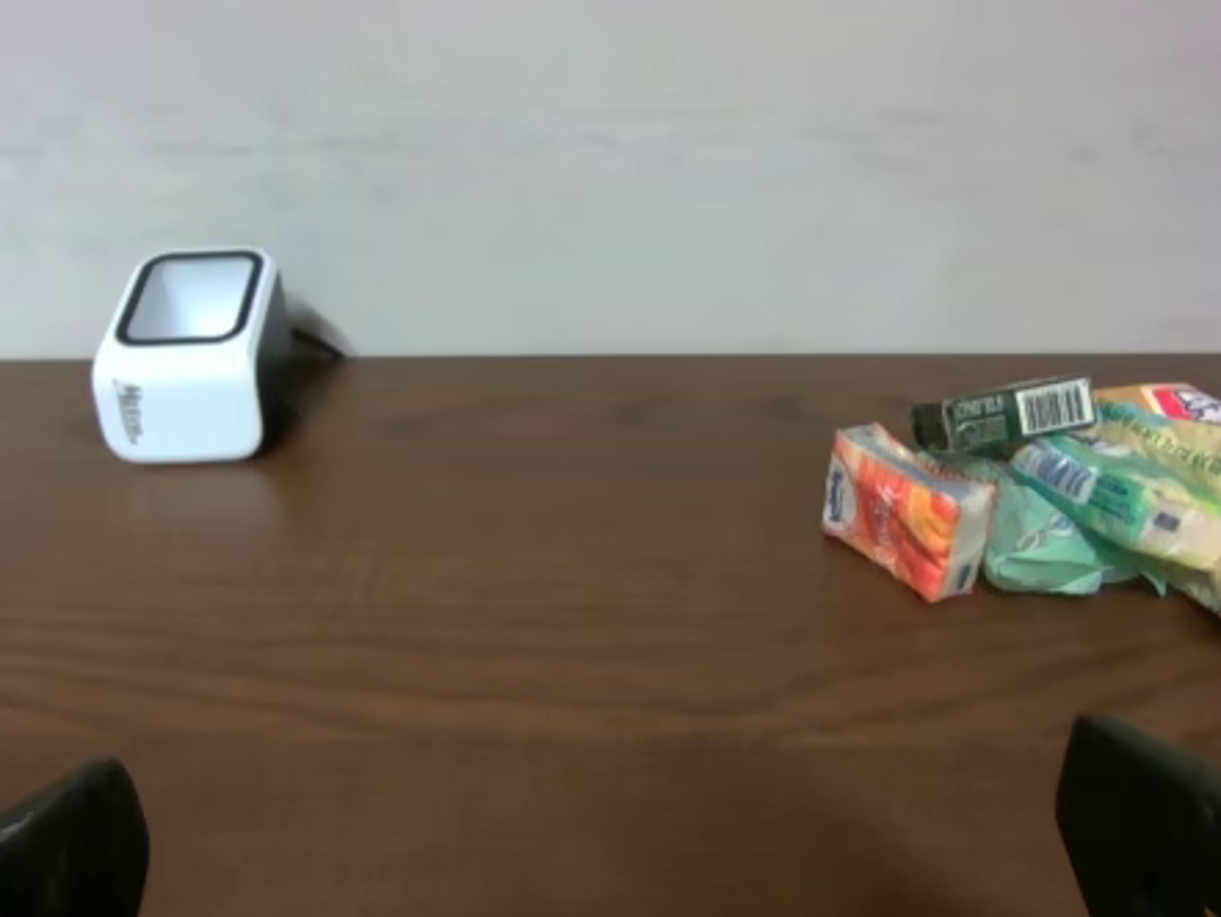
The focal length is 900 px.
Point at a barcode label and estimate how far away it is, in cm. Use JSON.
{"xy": [1056, 404], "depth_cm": 38.5}
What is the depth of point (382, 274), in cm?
59.7
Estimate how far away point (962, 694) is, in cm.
33.5
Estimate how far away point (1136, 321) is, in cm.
59.2
